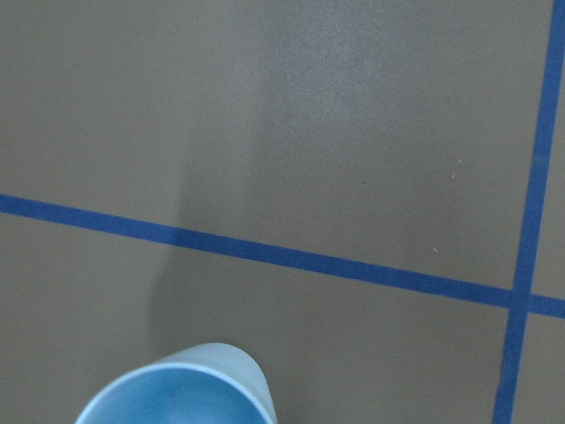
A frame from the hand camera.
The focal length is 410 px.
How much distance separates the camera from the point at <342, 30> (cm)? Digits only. 23.2
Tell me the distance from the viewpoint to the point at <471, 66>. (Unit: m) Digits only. 0.229
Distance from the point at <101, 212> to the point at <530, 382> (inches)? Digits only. 9.9
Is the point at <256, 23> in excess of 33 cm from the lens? Nope
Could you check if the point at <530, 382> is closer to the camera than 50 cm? Yep
